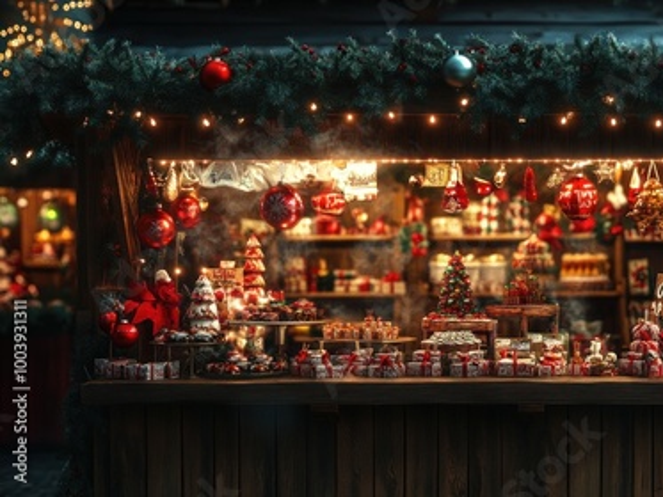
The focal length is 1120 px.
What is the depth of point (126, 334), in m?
8.461
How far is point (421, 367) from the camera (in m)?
8.656
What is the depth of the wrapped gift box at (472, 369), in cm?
863.3
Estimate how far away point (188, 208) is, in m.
9.789
